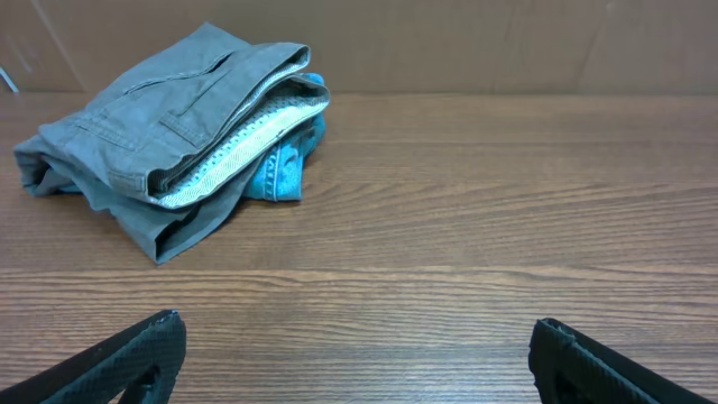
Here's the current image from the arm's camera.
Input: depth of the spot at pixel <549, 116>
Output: Approximately 546mm.
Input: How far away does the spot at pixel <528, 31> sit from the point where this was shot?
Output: Approximately 552mm.
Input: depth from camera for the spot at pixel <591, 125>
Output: Approximately 528mm.
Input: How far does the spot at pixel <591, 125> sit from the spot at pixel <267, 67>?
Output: Approximately 465mm.
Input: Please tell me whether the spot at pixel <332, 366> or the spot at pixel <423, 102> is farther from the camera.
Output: The spot at pixel <423, 102>.
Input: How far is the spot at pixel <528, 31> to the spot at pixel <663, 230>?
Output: Approximately 351mm.
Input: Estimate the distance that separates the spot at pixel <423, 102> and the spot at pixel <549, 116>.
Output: Approximately 189mm.
